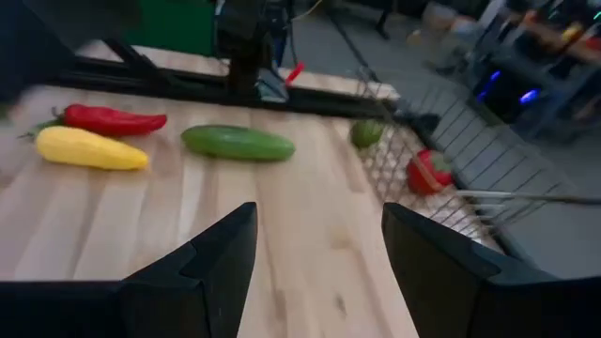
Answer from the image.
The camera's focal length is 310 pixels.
Operator: If the arm on the image's right takes whichever of the two is further right, which does it take, the cucumber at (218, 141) or the red tomato at (433, 164)?
(A) the red tomato (B) the cucumber
Robot: (A) the red tomato
Operator: Suppose the picture is spun 180°: on which side of the cucumber does the red tomato at (433, 164) land, left or right?
(A) right (B) left
Robot: (B) left
